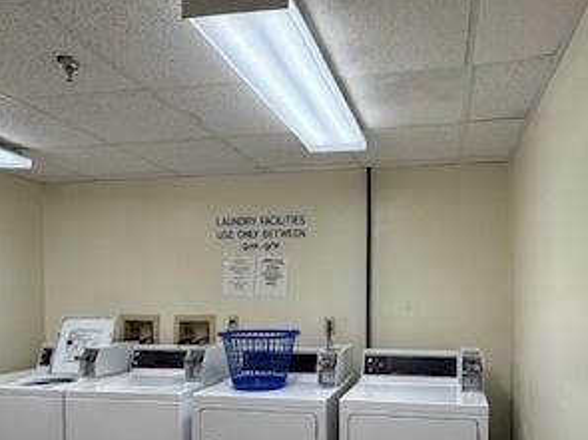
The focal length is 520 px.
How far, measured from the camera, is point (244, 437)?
98.4 inches

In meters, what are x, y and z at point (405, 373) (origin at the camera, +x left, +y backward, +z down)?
(-0.65, -2.85, 0.89)

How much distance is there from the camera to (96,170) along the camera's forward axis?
3.71m

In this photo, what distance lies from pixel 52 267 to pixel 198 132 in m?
1.94

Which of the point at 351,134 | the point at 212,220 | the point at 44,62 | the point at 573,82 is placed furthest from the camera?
the point at 212,220

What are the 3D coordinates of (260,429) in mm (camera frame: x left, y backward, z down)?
(156, -2475, 1034)

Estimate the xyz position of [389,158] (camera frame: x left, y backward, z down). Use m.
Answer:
(-0.61, -3.25, -0.36)

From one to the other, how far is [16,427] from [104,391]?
56 centimetres

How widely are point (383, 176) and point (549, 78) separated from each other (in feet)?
5.02

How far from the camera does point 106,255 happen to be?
3949mm

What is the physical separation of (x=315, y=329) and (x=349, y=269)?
458mm

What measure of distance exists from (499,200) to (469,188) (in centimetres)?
20

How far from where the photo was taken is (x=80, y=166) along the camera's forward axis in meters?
3.61

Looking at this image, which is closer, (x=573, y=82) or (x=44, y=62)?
(x=573, y=82)

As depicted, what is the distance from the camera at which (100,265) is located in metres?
3.96

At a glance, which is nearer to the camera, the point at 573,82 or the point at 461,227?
the point at 573,82

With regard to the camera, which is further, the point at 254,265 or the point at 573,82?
the point at 254,265

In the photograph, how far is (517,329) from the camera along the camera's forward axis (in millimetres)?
2799

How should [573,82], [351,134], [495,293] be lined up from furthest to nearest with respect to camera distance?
[495,293] → [351,134] → [573,82]

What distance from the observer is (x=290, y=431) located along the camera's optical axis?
2421 mm

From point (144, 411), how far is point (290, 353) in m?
0.83

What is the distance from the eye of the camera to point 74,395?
113 inches

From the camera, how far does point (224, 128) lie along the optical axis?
9.03ft
